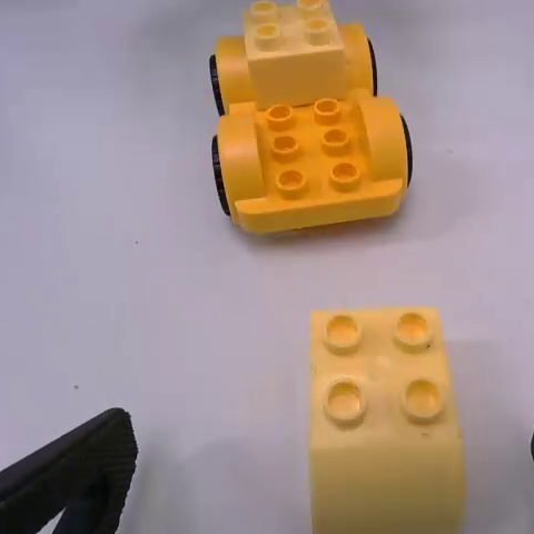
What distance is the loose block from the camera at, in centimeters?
8.6

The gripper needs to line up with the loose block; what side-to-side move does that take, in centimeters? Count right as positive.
+1.0

